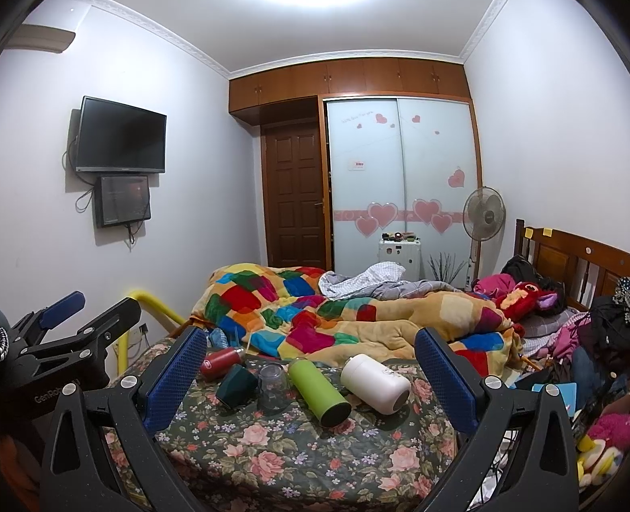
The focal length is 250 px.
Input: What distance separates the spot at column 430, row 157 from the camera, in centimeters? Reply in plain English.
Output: From the viewpoint of this photo, the spot at column 430, row 157 is 204.2cm away.
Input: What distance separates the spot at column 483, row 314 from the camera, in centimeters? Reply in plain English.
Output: From the viewpoint of this photo, the spot at column 483, row 314 is 72.0cm away.
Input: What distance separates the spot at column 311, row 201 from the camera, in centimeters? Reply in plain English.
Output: From the viewpoint of this photo, the spot at column 311, row 201 is 300.6cm away.
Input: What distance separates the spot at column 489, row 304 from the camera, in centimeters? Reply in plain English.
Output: From the viewpoint of this photo, the spot at column 489, row 304 is 75.3cm away.
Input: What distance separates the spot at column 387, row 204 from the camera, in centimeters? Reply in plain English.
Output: From the viewpoint of this photo, the spot at column 387, row 204 is 224.5cm away.
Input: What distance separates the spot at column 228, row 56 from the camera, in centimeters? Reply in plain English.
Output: From the viewpoint of this photo, the spot at column 228, row 56 is 178.5cm away.
